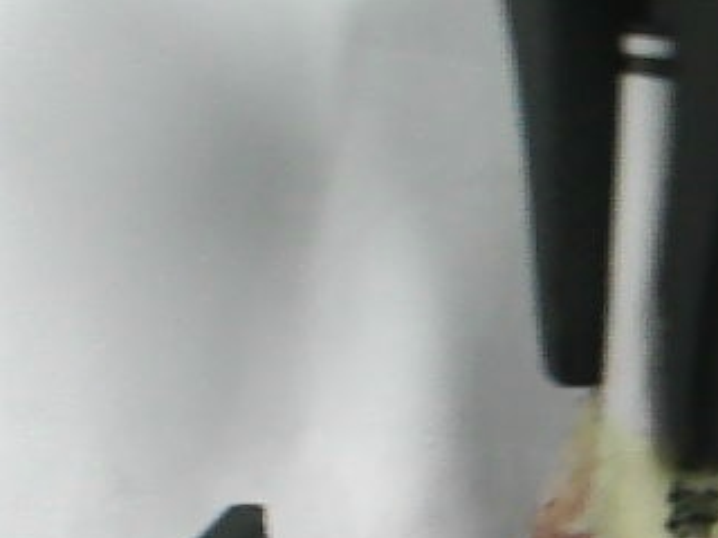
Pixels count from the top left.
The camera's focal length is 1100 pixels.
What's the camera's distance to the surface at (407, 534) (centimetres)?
About 18.6 cm.
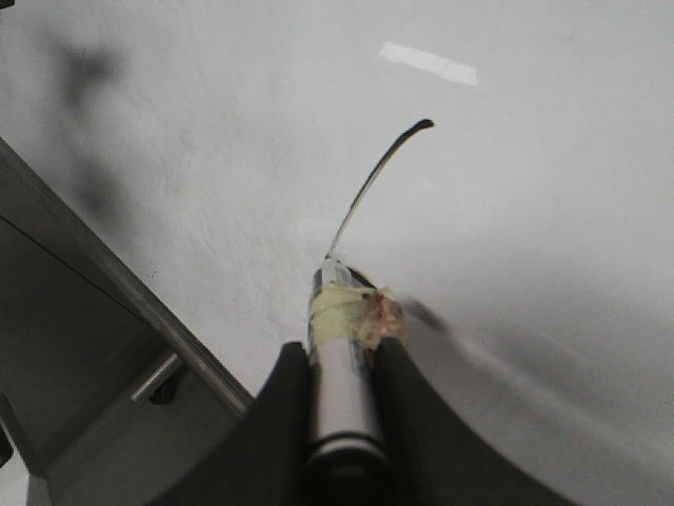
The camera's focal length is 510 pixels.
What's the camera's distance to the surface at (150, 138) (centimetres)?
About 30.2 cm.
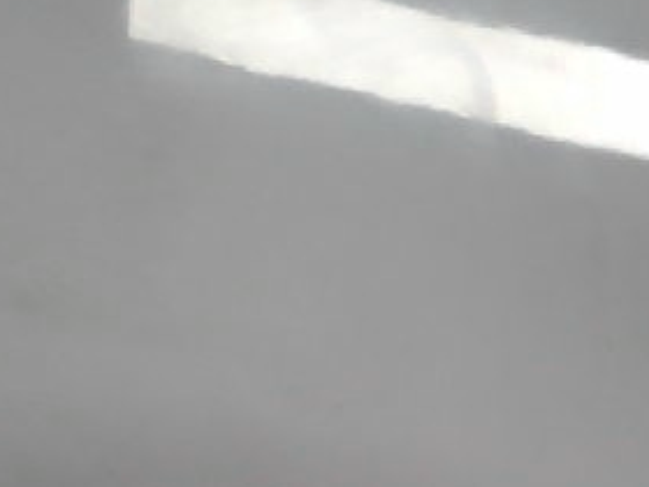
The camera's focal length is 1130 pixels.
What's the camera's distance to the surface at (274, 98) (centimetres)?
About 20.7 cm.
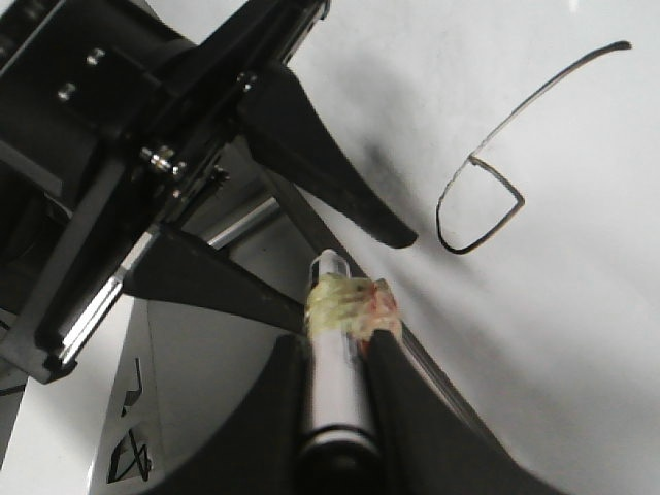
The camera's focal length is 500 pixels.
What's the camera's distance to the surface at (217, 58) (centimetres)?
About 15.3 cm.
